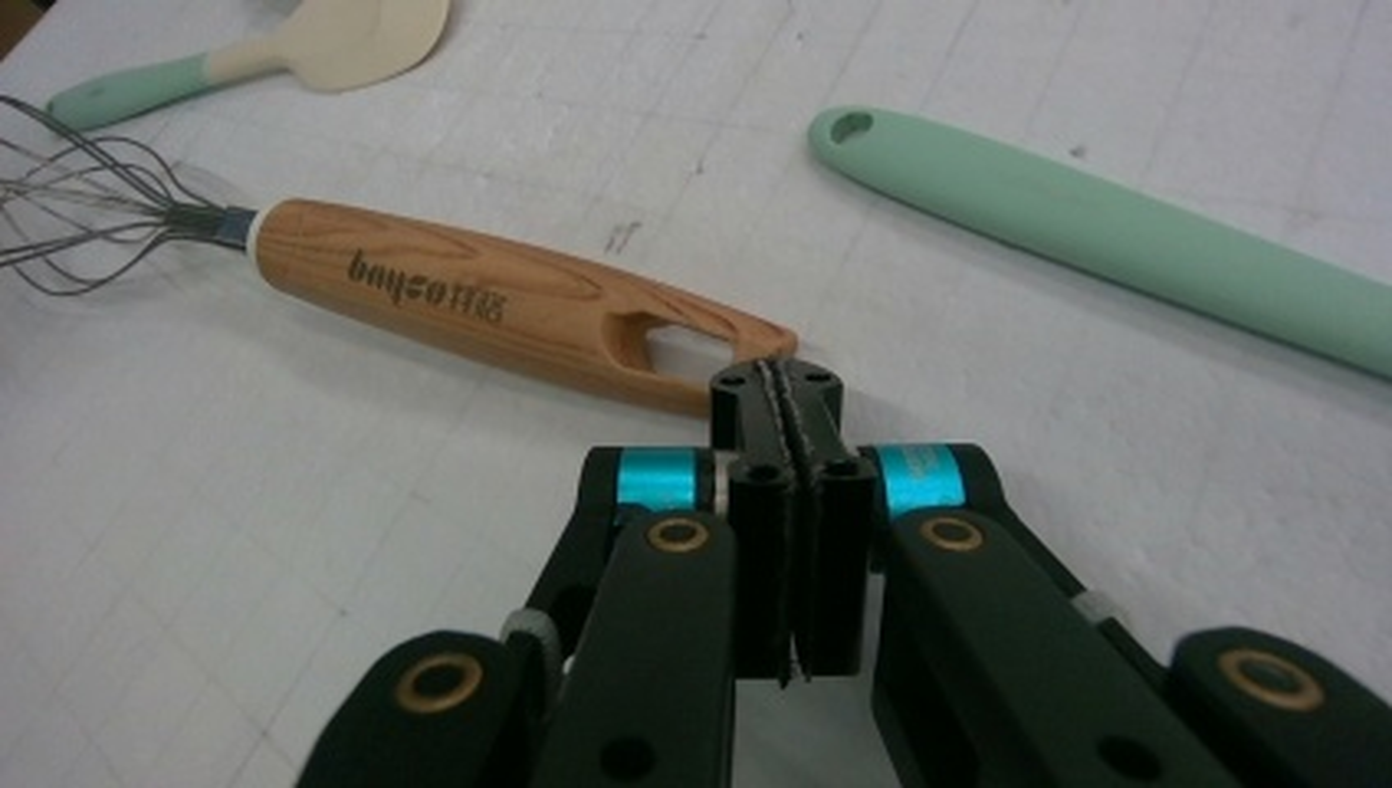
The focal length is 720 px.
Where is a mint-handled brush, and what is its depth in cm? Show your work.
Position in the image: (970, 178)
Edges: (1093, 271), (1123, 187)
Span in pixels = √((1123 - 1093)² + (271 - 187)²) = 89 px
Actual span ≈ 1.3 cm
Depth = focal length · actual span / span in pixels = 720 · 1.3 / 89 = 10.5 cm
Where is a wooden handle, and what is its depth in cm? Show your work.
Position in the image: (533, 310)
Edges: (502, 366), (536, 246)
Span in pixels = √((536 - 502)² + (366 - 246)²) = 125 px
Actual span ≈ 2.2 cm
Depth = focal length · actual span / span in pixels = 720 · 2.2 / 125 = 12.7 cm
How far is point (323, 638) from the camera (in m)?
0.129
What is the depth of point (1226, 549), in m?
0.085
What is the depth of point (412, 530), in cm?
13.2
